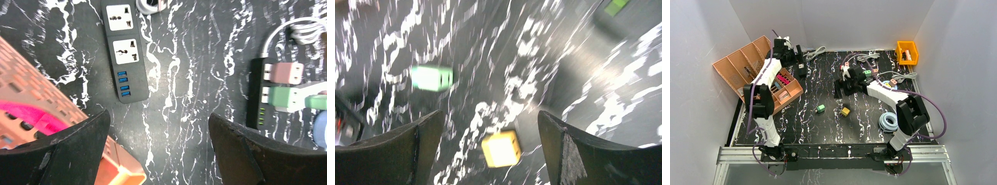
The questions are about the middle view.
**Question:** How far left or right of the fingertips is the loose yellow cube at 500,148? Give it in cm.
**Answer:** right: 1.1

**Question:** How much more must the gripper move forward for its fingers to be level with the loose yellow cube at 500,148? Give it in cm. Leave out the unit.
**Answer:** 0.7

